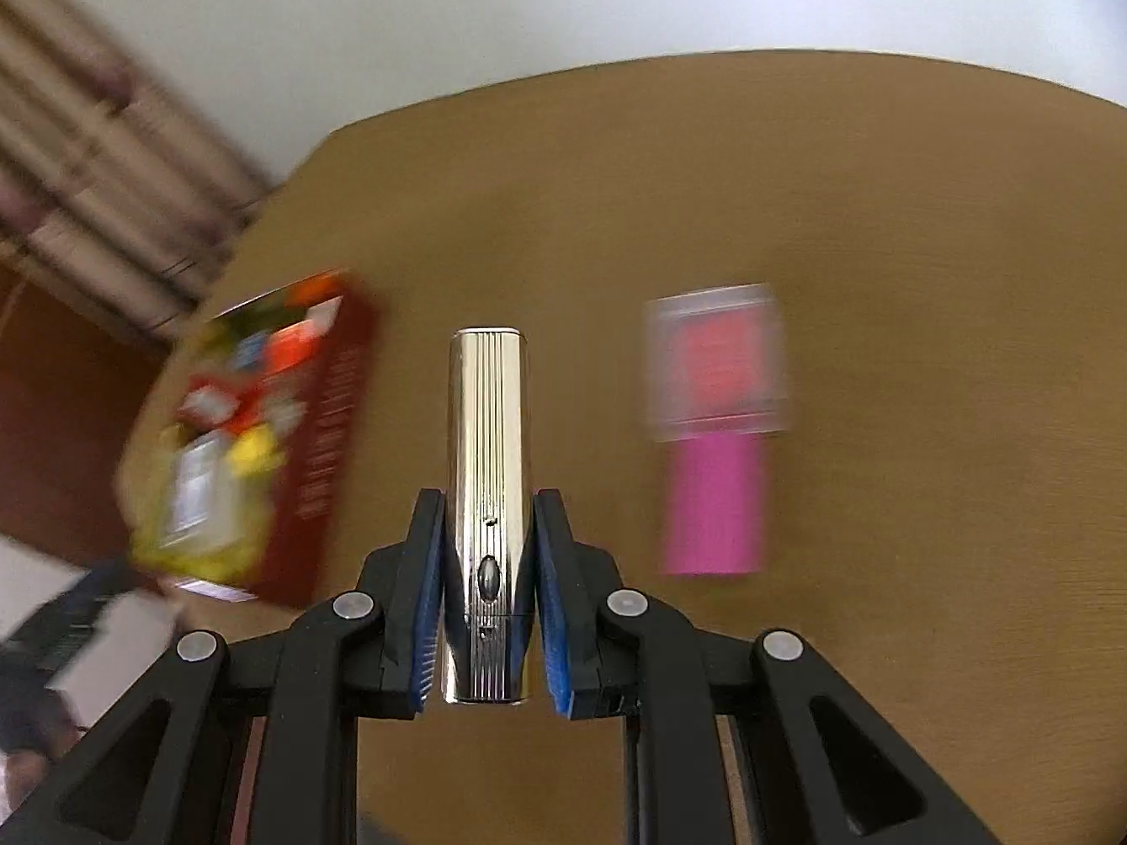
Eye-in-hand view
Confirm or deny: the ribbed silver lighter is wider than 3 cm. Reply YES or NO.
NO
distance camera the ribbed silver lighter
Approx. 10.8 cm
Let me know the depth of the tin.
Approx. 35.9 cm
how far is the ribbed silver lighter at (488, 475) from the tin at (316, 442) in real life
Approx. 28.1 cm
